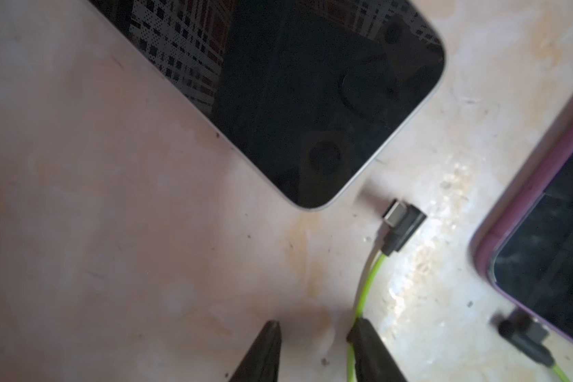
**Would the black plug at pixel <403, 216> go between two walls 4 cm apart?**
yes

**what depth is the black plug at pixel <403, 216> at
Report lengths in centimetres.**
~8.7 cm

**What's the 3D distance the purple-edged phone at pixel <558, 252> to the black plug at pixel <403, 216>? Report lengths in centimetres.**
~5.4 cm

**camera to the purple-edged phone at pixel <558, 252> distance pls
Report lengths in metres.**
~0.081 m

